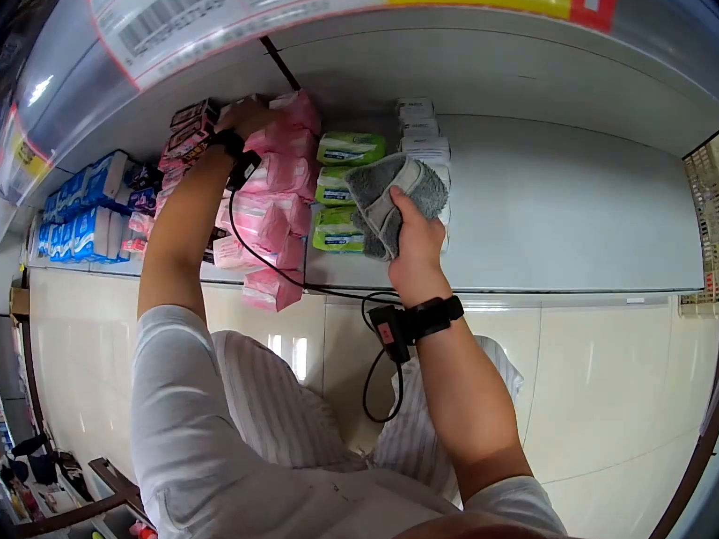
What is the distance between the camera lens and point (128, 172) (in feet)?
2.388

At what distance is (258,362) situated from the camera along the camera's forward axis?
445mm

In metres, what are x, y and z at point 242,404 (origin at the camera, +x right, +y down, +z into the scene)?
(-0.187, 0.215, 0.397)

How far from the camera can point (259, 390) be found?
0.419m

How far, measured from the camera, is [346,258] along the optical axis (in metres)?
0.597

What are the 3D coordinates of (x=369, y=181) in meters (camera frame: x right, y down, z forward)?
(0.012, -0.114, 0.363)

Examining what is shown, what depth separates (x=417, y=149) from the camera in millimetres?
515

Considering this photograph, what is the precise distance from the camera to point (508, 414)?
26.0cm

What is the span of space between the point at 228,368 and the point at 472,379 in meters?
0.356

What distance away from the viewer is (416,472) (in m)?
0.346

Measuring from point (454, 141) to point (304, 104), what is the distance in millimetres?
446

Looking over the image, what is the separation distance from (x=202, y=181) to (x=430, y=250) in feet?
0.971

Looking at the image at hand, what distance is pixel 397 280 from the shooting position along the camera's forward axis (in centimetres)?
34.1

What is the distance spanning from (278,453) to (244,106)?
0.625 metres

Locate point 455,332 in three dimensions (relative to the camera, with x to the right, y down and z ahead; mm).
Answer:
(103, 68, 292)

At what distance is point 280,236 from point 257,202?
0.296 feet

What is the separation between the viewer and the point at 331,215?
1.677ft
